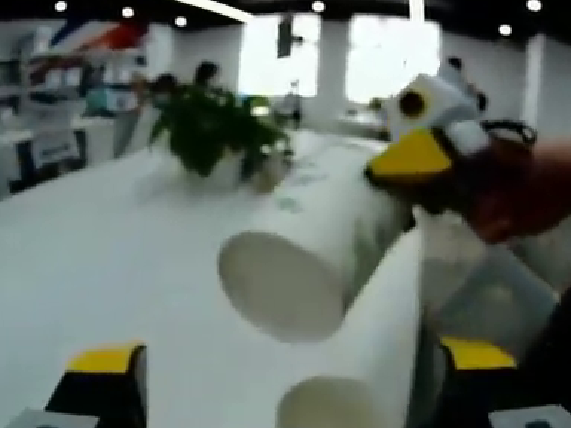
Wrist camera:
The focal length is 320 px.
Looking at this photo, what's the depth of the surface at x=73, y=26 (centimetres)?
367.7 cm.
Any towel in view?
No.
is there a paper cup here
Yes.
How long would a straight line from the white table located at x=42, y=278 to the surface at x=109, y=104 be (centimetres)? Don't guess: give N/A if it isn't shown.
488.6 cm.
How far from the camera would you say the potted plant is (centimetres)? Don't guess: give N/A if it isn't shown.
76.5 cm.
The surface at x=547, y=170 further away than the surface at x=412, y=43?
No.
